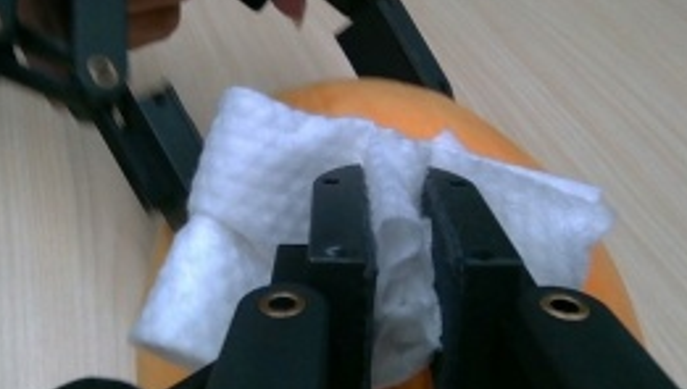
Q: Tell me the distance from the viewpoint to the spot at pixel (598, 185).
A: 290mm
Q: Tell me the distance from the viewpoint to the spot at pixel (593, 177).
A: 293mm
Q: Tell me the distance from the viewpoint to the spot at pixel (125, 103).
A: 118mm
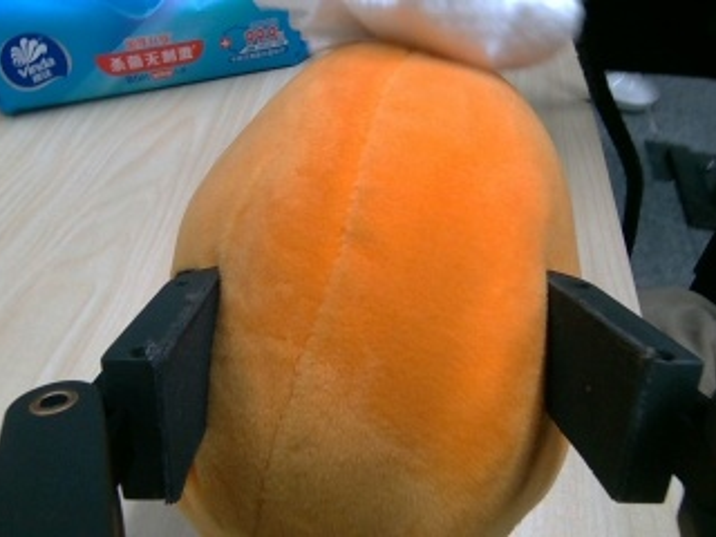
Q: Tell me the distance from the viewpoint to the spot at pixel (488, 139).
A: 92mm
Q: Tell me the distance from the viewpoint to the spot at pixel (374, 180).
A: 81mm
Q: Tell me the distance from the viewpoint to the spot at pixel (338, 256).
A: 77mm
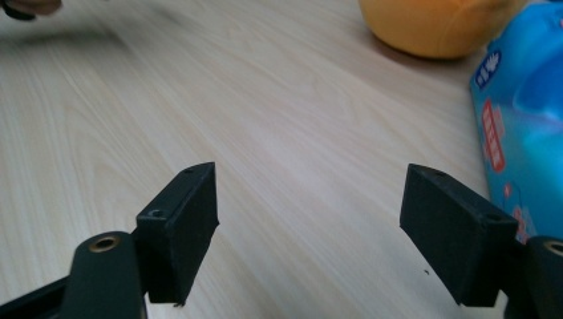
Q: Tell me the distance from the viewpoint to the spot at pixel (365, 95).
A: 240mm
Q: Tell me the distance from the viewpoint to the spot at pixel (217, 305).
A: 135mm
Q: Tell me the distance from the viewpoint to the spot at pixel (82, 80).
A: 261mm
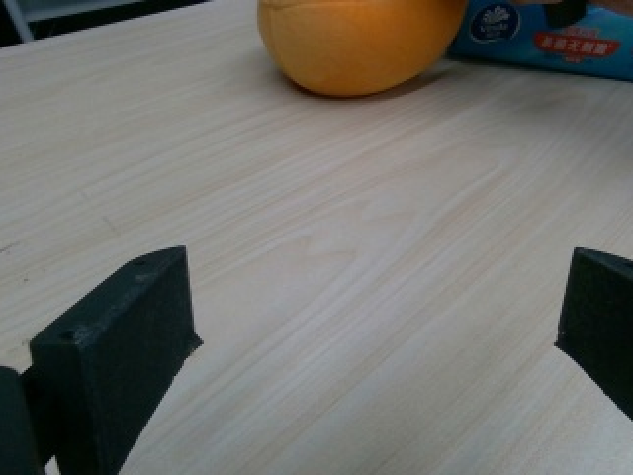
Q: Tell me the distance from the viewpoint to the spot at pixel (8, 218).
A: 222mm
Q: Tell me the distance from the viewpoint to the spot at pixel (86, 62).
A: 354mm
Q: Tell me the distance from the viewpoint to the spot at pixel (525, 46).
A: 326mm
